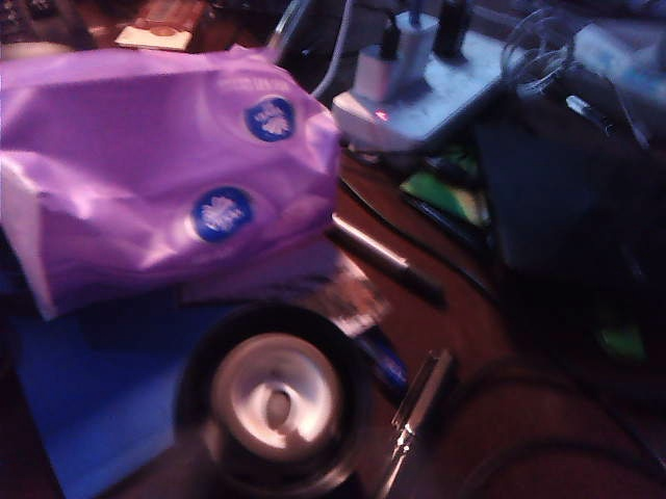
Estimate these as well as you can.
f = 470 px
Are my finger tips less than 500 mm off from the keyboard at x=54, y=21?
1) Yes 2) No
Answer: 1
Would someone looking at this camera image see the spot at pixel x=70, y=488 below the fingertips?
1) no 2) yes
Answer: 2
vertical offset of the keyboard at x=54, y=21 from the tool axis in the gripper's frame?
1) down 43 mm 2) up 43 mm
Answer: 2
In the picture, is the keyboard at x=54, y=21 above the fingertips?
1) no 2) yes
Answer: 2
